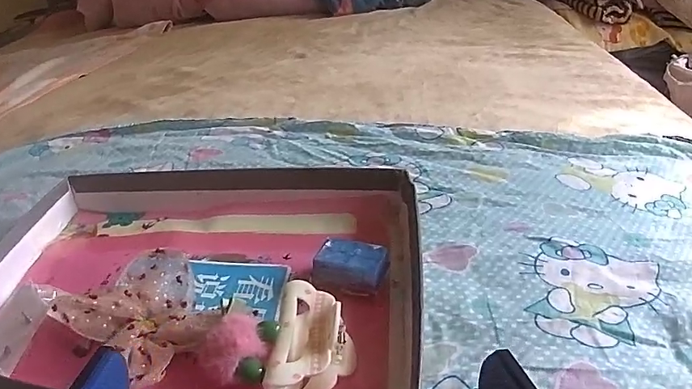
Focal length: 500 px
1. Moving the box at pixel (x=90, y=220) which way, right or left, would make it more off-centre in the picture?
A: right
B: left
B: left
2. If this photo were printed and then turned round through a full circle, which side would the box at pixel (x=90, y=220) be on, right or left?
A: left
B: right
A: left
